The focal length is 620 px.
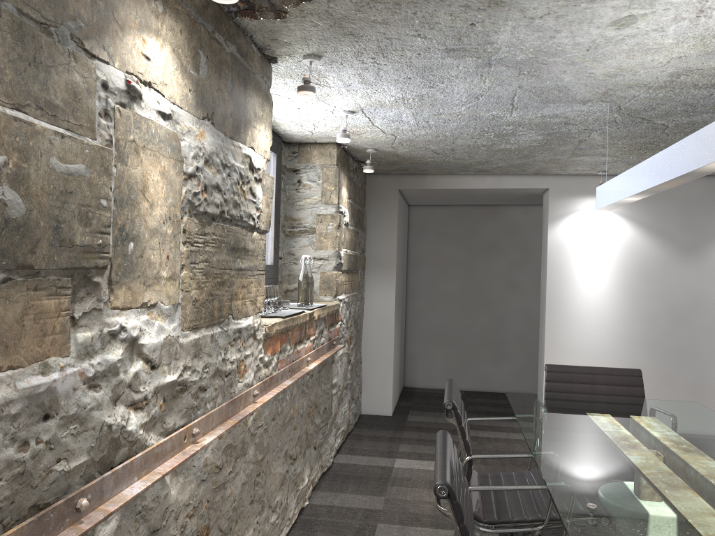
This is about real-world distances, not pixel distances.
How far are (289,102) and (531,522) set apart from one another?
7.32ft

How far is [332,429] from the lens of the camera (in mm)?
4109

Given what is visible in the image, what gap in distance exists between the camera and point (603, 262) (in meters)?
5.23

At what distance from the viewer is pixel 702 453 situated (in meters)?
2.11

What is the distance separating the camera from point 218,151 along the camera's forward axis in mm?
1973

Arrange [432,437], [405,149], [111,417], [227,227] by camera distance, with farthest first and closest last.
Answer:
1. [432,437]
2. [405,149]
3. [227,227]
4. [111,417]

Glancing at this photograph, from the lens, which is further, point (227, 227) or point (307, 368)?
point (307, 368)

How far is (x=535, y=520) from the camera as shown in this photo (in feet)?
7.16

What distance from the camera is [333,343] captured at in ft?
12.9

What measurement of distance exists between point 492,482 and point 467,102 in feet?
5.90

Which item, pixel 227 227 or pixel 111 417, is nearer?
pixel 111 417

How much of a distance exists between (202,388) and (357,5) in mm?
1307

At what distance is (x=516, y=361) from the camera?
6.66m

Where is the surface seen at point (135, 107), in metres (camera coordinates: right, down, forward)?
(-0.53, -0.38, 1.47)

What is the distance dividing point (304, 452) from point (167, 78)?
2.25 meters

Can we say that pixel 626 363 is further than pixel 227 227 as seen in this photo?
Yes

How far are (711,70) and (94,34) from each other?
2.34 meters

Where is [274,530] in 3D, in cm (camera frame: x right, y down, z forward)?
(-37, 116, 273)

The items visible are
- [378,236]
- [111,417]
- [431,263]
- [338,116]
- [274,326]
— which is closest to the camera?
[111,417]

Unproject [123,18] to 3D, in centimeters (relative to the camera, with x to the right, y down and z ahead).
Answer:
(-53, -57, 141)

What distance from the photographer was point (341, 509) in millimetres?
3341

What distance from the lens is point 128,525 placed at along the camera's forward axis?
150cm

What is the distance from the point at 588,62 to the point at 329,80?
1091mm
